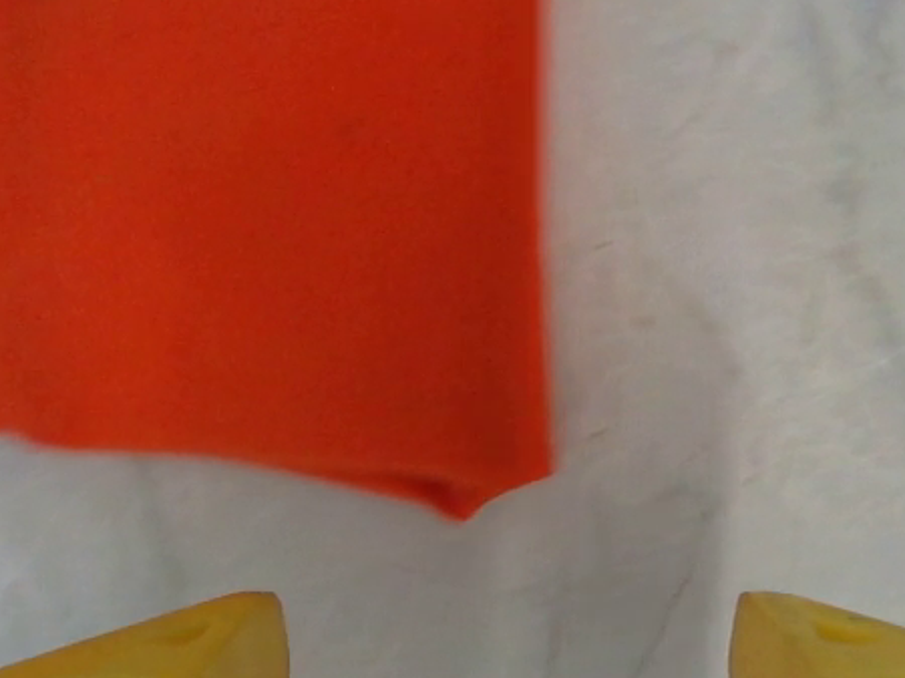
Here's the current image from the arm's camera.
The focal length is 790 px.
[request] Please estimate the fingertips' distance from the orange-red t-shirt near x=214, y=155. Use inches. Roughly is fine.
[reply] The straight-line distance between the gripper tips and the orange-red t-shirt near x=214, y=155 is 5 inches.
